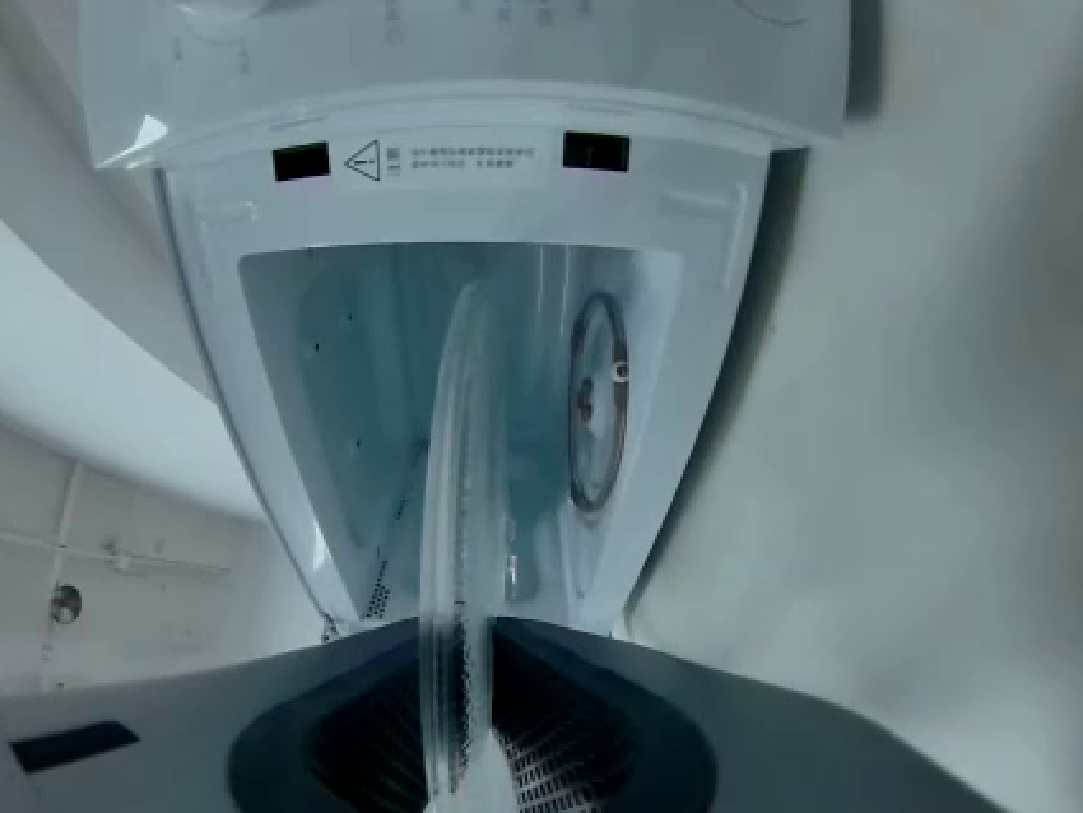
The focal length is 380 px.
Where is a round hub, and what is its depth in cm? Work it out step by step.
Pixel: (595, 403)
Edges: (595, 511), (602, 294)
Size in pixels = sqrt((602 - 595)^2 + (511 - 294)^2) = 217 px
True size ≈ 16.0 cm
Distance = focal length * true size / size in pixels = 380 * 16.0 / 217 = 28.0 cm
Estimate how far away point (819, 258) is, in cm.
10.7
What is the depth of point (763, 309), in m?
0.142
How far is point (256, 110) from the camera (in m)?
0.088
